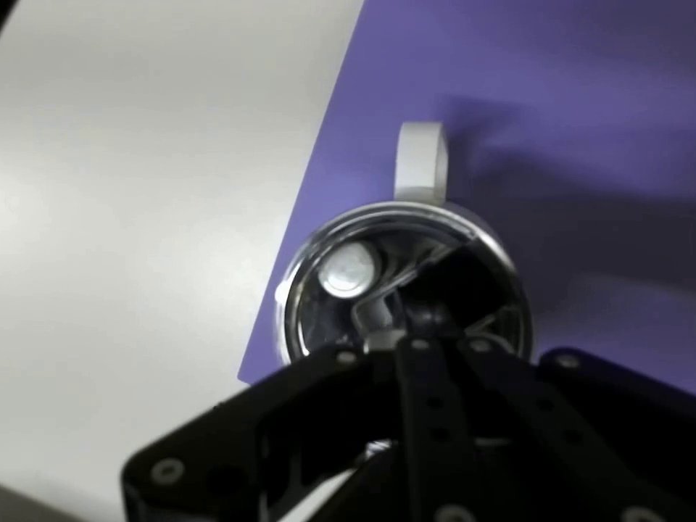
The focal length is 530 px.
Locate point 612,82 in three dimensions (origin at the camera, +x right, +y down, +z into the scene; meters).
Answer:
(0.119, -0.080, 0.245)

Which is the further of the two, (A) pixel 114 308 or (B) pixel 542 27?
(A) pixel 114 308

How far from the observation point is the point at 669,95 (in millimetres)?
241

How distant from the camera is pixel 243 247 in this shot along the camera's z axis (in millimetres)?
297

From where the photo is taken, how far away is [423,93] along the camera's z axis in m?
0.264

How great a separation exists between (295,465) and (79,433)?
0.961 feet

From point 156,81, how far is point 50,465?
261 mm

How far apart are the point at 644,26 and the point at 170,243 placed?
26.0 cm

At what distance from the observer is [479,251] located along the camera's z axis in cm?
16.5

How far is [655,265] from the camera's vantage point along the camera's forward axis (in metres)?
0.250

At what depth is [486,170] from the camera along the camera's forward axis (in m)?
0.262

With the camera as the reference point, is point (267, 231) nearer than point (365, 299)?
No

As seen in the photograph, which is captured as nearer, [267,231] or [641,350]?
[641,350]

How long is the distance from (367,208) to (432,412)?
9.1 cm

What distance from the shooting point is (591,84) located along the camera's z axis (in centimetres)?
24.7

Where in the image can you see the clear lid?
[322, 320]

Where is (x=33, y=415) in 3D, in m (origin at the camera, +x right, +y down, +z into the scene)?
(-0.210, 0.103, 0.346)

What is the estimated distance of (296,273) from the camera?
0.183 metres
